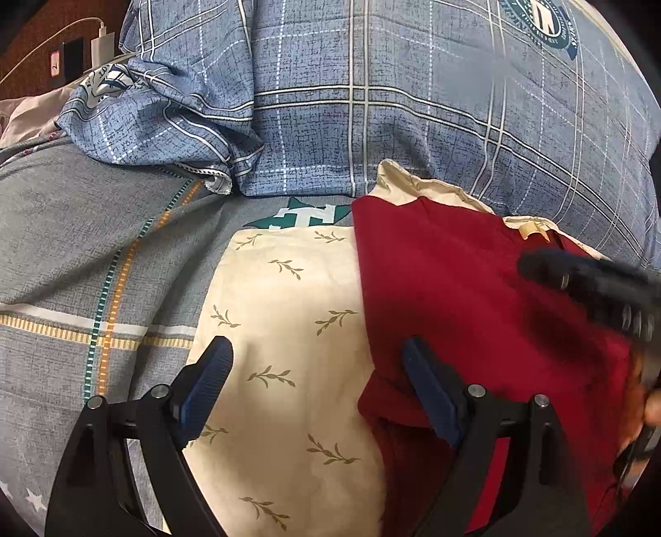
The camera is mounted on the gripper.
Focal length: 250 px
whats closer to the camera the spot at <238, 108> or the spot at <311, 314>
Tell me briefly. The spot at <311, 314> is in front.
Not the pixel distance, the real one: how far is the spot at <476, 195> from the dark red garment seen at <463, 298>, in cm? Tell me briefly. Roughly 17.1 centimeters in a straight line.
Looking at this photo, is the spot at <245, 144> or the spot at <439, 126> farther from where the picture was taken? Tell me briefly. I think the spot at <245, 144>.
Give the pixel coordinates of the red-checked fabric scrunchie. I can't spot any red-checked fabric scrunchie.
At which pixel can you see the blue plaid duvet, and how far away, in cm? <413, 103>, 19.2 centimeters
